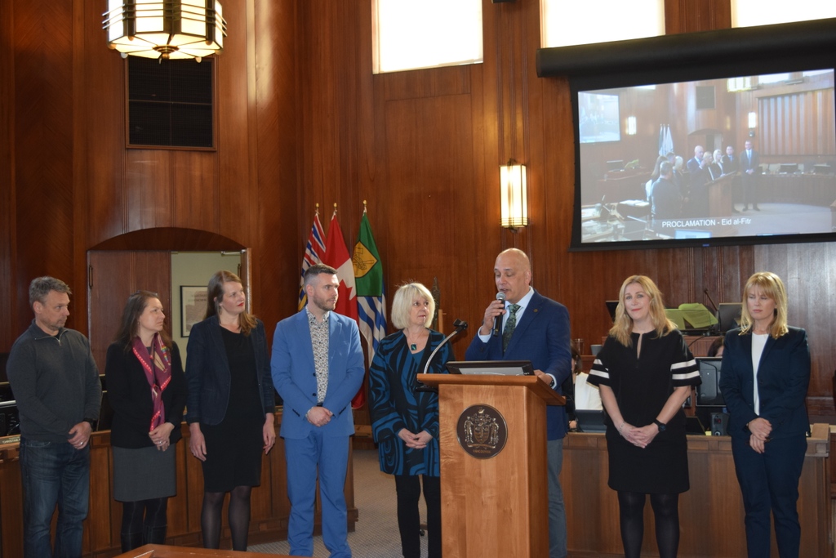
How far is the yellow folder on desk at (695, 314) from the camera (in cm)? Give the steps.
Opposite edges: (684, 303), (709, 327)
Real size ≈ 28.6 cm
Size in the image = √((709 − 684)² + (327 − 303)²) = 35 px
Focal length ≈ 820 px
Distance = focal length × real size ÷ size in the image = 820 × 28.6 ÷ 35 = 670.1 cm
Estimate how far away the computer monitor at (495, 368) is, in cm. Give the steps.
Opposite edges: (446, 368), (533, 368)
Real size ≈ 32.3 cm
Size in the image = 533 − 446 = 87 px
Distance = focal length × real size ÷ size in the image = 820 × 32.3 ÷ 87 = 304.4 cm
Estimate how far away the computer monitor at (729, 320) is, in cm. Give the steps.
Opposite edges: (723, 303), (723, 334)
Real size ≈ 26.1 cm
Size in the image = 334 − 303 = 31 px
Distance = focal length × real size ÷ size in the image = 820 × 26.1 ÷ 31 = 690.4 cm
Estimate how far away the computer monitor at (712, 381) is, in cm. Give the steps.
Opposite edges: (709, 357), (710, 406)
Real size ≈ 25.6 cm
Size in the image = √((710 − 709)² + (406 − 357)²) = 49 px
Distance = focal length × real size ÷ size in the image = 820 × 25.6 ÷ 49 = 428.4 cm
